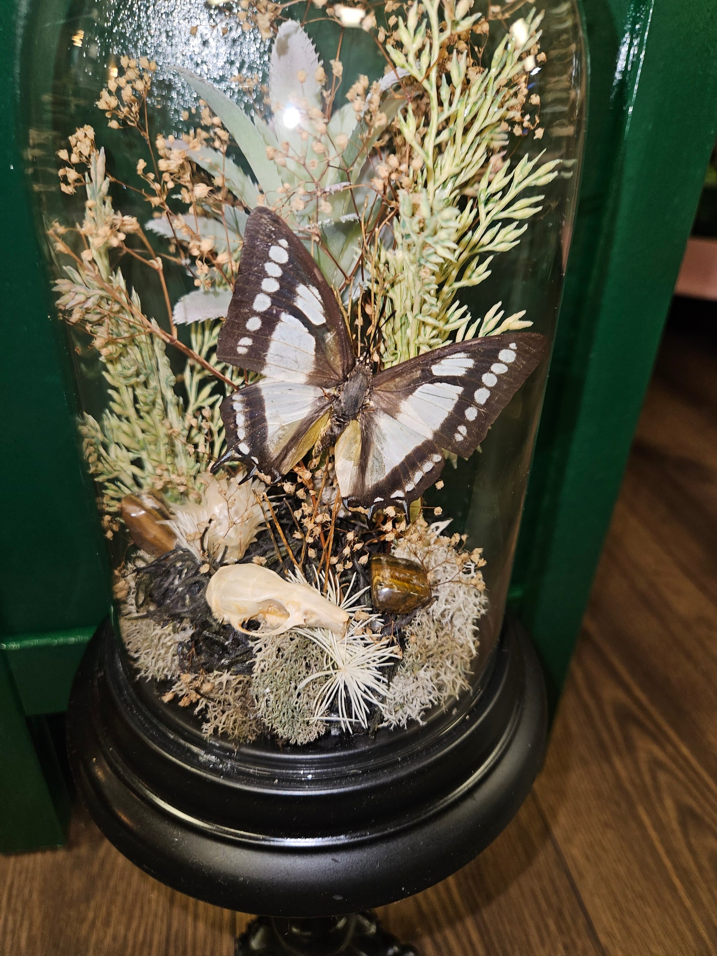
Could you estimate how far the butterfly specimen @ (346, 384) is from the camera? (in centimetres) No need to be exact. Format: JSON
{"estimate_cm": 22}

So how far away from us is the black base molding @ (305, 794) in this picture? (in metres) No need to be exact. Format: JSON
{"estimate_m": 0.23}

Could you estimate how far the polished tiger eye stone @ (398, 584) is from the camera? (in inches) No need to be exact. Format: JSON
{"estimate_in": 10}

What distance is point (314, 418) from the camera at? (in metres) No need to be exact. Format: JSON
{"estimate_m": 0.23}

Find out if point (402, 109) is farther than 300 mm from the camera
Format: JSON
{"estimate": false}

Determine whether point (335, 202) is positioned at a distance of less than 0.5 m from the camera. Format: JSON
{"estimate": true}

